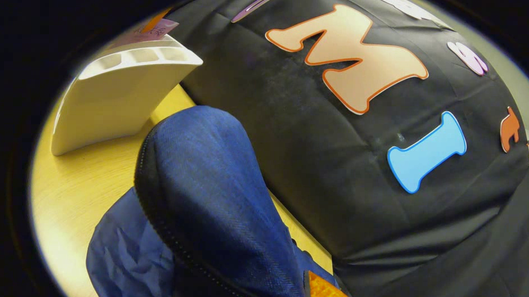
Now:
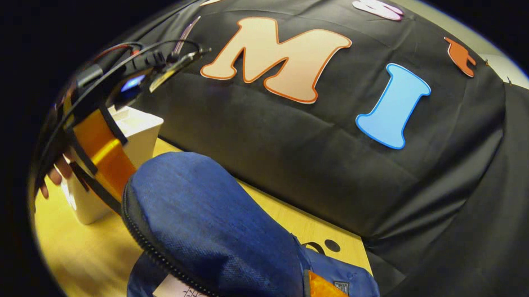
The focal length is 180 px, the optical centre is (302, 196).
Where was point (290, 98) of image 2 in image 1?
[340, 99]
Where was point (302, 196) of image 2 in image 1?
[296, 200]
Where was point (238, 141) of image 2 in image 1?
[261, 118]
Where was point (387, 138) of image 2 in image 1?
[405, 178]
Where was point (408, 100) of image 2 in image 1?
[442, 152]
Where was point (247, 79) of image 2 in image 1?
[309, 61]
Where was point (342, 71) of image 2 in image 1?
[403, 98]
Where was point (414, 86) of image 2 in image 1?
[454, 141]
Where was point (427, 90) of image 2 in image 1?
[463, 150]
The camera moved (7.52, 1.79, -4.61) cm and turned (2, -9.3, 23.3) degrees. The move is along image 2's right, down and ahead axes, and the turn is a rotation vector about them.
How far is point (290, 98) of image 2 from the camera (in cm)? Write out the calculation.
In image 1: (340, 99)
Lens distortion: too large to triangulate
Depth by eye ≈ 42.6 cm
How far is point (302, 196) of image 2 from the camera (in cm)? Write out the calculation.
In image 1: (296, 200)
Lens distortion: small
Corrected for the turn = (296, 200) rotated by (-2, 9.3, -23.3) degrees = (328, 202)
Disparity in x = 328 - 302 = 26 px
Pixels from centre = 328 - 302 = 26 px
Depth = (focal length × move right - pixels from centre × move ahead) / disparity = (180 × 7.52 - 26 × (-4.61)) / 26 = (1353.6 - (-119.86)) / 26 = 1473.46 / 26 = 56.7 cm
